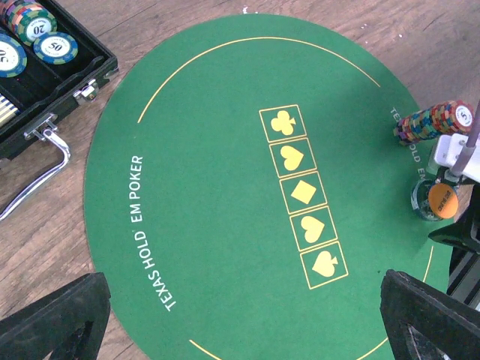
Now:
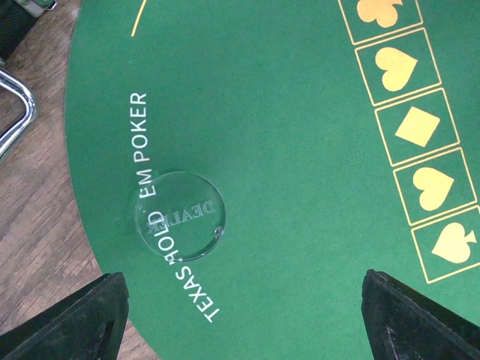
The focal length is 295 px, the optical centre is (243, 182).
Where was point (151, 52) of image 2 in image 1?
[149, 133]
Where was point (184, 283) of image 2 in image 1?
[153, 282]
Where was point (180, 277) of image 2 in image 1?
[151, 277]
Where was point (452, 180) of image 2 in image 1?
[323, 225]
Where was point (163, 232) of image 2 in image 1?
[143, 246]
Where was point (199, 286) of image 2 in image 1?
[163, 284]
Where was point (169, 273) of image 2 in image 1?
[144, 274]
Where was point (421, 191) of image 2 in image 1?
[306, 230]
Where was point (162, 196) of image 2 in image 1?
[146, 222]
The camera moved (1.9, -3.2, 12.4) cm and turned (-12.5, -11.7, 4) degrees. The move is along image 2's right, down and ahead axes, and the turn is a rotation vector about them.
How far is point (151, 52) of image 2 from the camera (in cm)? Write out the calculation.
Match in image 1: (149, 133)
Lens distortion: small
Without the rotation = (149, 133) rotated by (12.5, 11.7, -4) degrees = (203, 72)
Disparity in x = 203 - 151 = 52 px
Pixels from centre = 203 - 243 = -40 px
Depth = (focal length × move right - pixels from centre × move ahead) / disparity = (295 × 1.9 - (-40) × 12.4) / 52 = (560.5 - (-496)) / 52 = 1056.5 / 52 = 20.3 cm
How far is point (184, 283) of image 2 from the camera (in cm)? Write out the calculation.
Match in image 1: (153, 282)
Lens distortion: small
Without the rotation = (153, 282) rotated by (12.5, 11.7, -4) degrees = (223, 215)
Disparity in y = 215 - 283 = -68 px
Pixels from centre = 215 - 182 = 33 px
Depth = (focal length × move down - pixels from centre × move ahead) / disparity = (295 × (-3.2) - 33 × 12.4) / (-68) = (-944 - 409.2) / (-68) = -1353.2 / (-68) = 19.9 cm
